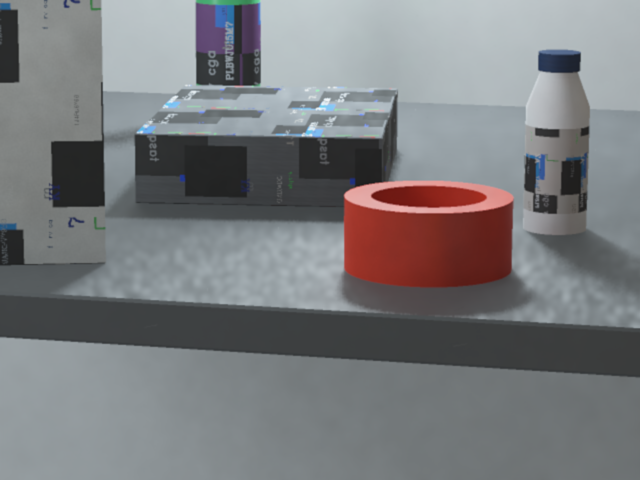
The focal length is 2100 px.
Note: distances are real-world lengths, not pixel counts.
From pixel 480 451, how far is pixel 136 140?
2.356ft

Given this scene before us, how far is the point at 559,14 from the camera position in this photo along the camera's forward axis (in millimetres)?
2055

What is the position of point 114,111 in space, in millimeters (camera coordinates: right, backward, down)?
(-199, -2038, -124)

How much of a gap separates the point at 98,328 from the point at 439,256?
21.8cm

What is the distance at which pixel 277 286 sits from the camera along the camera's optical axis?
1332mm

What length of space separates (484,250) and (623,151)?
523mm

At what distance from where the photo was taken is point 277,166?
1.579m

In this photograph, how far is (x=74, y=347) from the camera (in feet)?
7.343

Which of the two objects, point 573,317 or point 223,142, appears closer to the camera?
point 573,317

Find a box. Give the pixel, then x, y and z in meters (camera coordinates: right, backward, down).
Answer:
(266,145), at (-0.040, -1.576, -0.071)

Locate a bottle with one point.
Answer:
(556, 147)

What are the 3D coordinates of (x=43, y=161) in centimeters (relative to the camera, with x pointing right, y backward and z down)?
(-18.1, -137.4, -5.1)

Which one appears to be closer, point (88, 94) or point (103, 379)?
point (88, 94)

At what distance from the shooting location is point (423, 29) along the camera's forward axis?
6.848ft

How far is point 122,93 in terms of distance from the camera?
215.6 centimetres

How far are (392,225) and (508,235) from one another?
0.267 ft

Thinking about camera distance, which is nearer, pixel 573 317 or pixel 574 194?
pixel 573 317

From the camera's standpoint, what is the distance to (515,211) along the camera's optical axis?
61.81 inches

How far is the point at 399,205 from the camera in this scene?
141.1 centimetres
